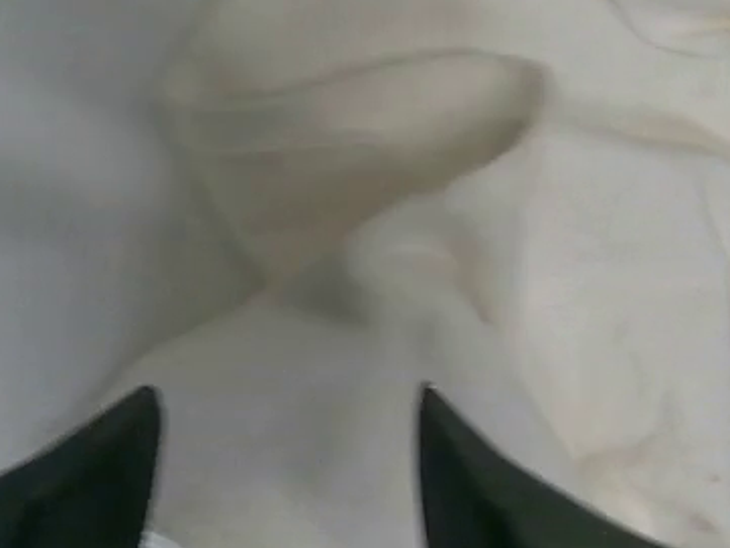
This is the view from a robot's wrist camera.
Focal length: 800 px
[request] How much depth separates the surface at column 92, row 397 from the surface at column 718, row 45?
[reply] Around 1.8 in deeper.
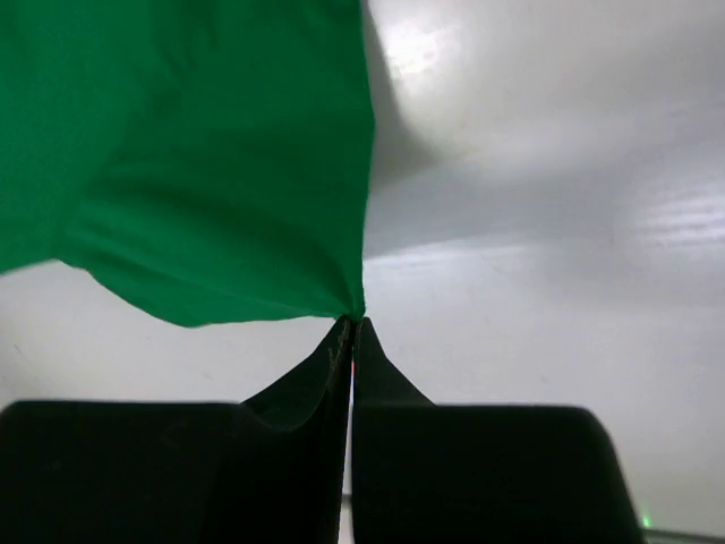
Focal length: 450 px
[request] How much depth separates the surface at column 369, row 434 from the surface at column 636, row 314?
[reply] Around 7.1 in deeper.
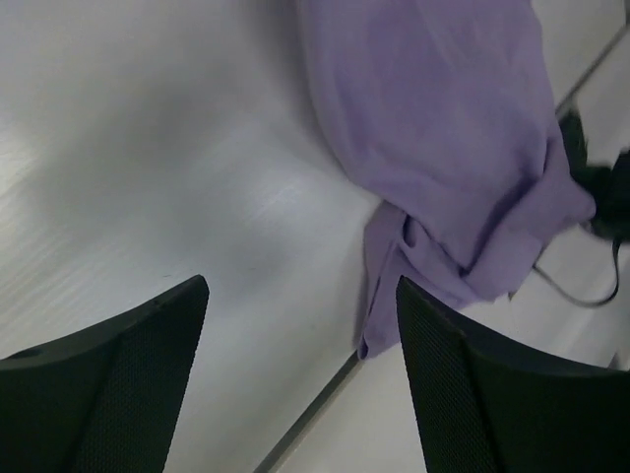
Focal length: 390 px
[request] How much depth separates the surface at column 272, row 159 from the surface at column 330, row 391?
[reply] Around 2.6 in deeper.
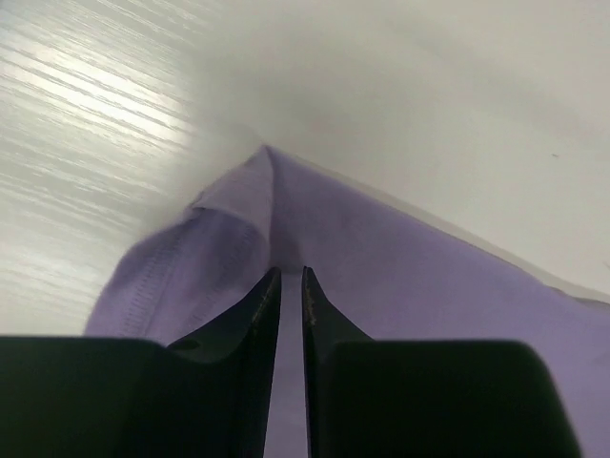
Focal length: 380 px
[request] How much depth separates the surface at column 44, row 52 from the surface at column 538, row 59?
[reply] Around 1.4 in deeper.
